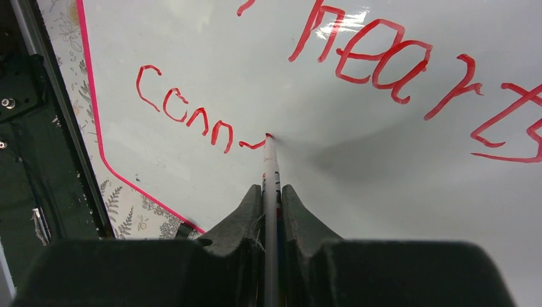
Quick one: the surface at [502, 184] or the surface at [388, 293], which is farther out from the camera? The surface at [502, 184] sits farther back.
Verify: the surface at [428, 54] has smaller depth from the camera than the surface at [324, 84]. Yes
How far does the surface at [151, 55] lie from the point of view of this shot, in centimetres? Depth: 20.8 cm.
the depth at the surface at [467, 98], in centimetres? It's about 13.4 cm away.
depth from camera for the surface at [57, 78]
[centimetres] Around 36.4 cm.
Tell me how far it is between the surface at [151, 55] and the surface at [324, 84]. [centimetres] 13.6 cm
